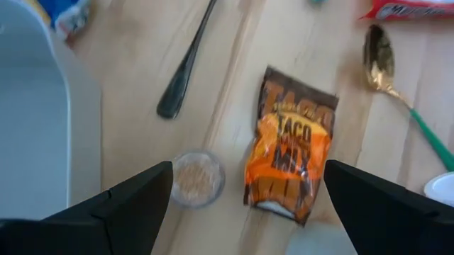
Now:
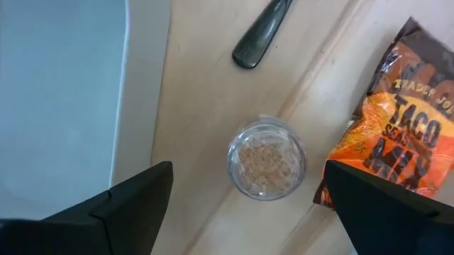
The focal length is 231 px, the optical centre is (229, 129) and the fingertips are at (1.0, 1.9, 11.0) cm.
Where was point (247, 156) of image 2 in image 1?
[178, 176]
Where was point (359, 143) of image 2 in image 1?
[264, 152]
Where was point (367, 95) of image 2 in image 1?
[259, 118]
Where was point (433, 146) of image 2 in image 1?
[309, 141]
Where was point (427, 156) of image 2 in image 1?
[307, 149]
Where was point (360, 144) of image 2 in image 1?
[264, 152]
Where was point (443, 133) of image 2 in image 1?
[313, 131]
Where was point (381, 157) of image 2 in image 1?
[281, 158]
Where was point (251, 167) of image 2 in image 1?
[183, 183]
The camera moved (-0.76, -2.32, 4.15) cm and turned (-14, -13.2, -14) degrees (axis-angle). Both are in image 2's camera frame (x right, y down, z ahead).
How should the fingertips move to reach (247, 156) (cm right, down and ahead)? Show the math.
Same point in image 1: (178, 176)
Lens distortion: small
With the camera's turn undone = (178, 176) rotated by (14, 13.2, 14) degrees = (229, 112)
Parallax in y = 112 - 156 = -44 px
Pixels from centre = 112 - 129 = -17 px
Depth = (focal length * move down - pixels from centre * move ahead) / parallax = (231 * (-2.32) - (-17) * 4.15) / (-44) = (-535.92 - (-70.55)) / (-44) = -465.37 / (-44) = 10.6 cm
Right of the camera = (x - centre x) * depth / focal length = (247 - 229) * 10.6 / 231 = 0.8 cm
Down from the camera = (y - centre y) * depth / focal length = (156 - 129) * 10.6 / 231 = 1.2 cm
From the fingertips = (right, down, depth) - fingertips = (0.8, 1.2, 10.6) - (1.0, 1.9, 11.0) = (-0.2, -0.7, -0.4) cm
If I closed now, would that point be between the fingertips? yes
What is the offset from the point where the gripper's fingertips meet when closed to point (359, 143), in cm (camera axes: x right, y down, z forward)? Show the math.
Same point in image 1: (264, 152)
Lens distortion: small
With the camera's turn undone = (264, 152) rotated by (14, 13.2, 14) degrees = (321, 110)
Parallax in x = 321 - 359 = -38 px
Pixels from centre = 321 - 229 = 92 px
Depth = (focal length * move right - pixels from centre * move ahead) / parallax = (231 * (-0.76) - 92 * 4.15) / (-38) = (-175.56 - 381.8) / (-38) = -557.36 / (-38) = 14.7 cm
Right of the camera = (x - centre x) * depth / focal length = (359 - 229) * 14.7 / 231 = 8.3 cm
Down from the camera = (y - centre y) * depth / focal length = (143 - 129) * 14.7 / 231 = 0.9 cm
From the fingertips = (right, down, depth) - fingertips = (8.3, 0.9, 14.7) - (1.0, 1.9, 11.0) = (7.3, -1.0, 3.7) cm
If I closed now, would that point be between the fingertips? no
